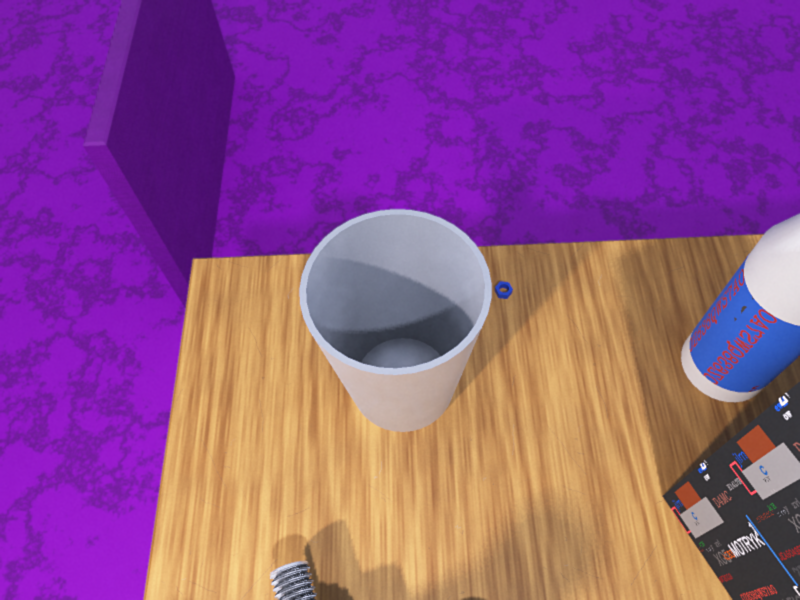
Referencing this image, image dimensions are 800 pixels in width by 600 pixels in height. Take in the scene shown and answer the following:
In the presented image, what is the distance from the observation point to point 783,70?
5.883ft

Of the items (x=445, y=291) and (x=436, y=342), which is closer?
(x=445, y=291)

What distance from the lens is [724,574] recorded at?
34.0cm

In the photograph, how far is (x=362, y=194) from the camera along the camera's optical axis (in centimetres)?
163.7

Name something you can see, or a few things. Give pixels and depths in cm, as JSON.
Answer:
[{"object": "cup", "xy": [397, 312], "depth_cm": 39.7}]

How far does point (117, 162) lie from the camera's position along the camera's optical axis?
1.07m

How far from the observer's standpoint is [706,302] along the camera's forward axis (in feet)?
1.40

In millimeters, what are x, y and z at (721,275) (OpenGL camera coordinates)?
(205, 16, -437)

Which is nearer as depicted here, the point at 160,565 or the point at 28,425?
the point at 160,565

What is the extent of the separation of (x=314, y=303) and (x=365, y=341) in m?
0.09

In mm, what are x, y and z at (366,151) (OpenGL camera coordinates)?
(-83, 369, -1704)

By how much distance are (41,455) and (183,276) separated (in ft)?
1.46

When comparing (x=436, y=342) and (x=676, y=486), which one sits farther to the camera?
(x=436, y=342)

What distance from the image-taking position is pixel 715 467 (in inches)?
12.06

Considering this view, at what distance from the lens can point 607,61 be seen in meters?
1.83

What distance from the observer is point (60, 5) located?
202.8 cm

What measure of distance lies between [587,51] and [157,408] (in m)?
1.42

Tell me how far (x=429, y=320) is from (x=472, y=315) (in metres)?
0.06
